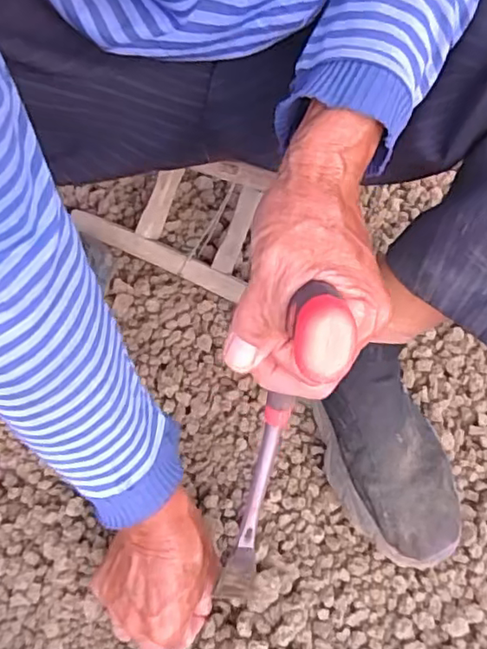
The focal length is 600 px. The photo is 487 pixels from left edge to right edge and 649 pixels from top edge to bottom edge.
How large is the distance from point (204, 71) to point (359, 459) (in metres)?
0.329

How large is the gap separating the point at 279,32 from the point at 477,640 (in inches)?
19.43

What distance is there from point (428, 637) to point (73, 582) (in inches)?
11.69

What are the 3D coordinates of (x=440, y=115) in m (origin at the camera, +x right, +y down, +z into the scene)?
(0.123, -0.130, 0.362)

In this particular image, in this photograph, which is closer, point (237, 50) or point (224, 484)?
point (237, 50)

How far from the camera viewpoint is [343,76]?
30.7 cm

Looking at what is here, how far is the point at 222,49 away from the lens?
346 mm

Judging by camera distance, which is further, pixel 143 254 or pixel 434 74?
pixel 143 254

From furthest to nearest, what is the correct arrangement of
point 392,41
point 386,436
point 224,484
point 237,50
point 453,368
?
point 453,368, point 224,484, point 386,436, point 237,50, point 392,41

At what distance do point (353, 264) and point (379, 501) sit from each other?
28.5 centimetres

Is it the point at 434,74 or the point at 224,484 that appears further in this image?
the point at 224,484

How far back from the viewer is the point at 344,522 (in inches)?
21.60

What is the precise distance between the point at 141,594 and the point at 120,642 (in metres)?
0.084

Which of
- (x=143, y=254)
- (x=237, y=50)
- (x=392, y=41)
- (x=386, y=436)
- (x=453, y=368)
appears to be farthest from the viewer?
(x=143, y=254)

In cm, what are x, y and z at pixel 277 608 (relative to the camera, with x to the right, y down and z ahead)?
(3.0, 23.2, 50.4)

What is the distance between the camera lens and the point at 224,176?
1.684ft

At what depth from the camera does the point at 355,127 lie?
29.9cm

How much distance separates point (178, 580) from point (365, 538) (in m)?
0.182

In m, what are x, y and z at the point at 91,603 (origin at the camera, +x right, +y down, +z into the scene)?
(-0.121, 0.223, 0.499)

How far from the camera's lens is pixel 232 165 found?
0.509m

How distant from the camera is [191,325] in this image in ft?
2.135

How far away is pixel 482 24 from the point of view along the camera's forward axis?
0.334m

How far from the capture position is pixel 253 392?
23.98 inches
